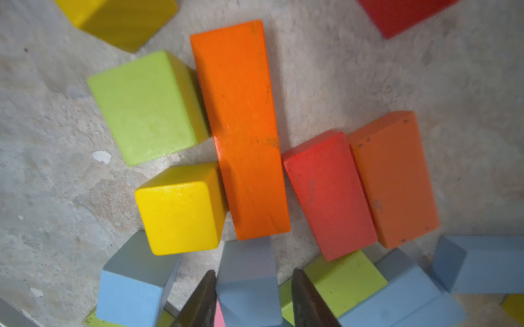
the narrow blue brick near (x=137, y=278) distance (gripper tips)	57 millimetres
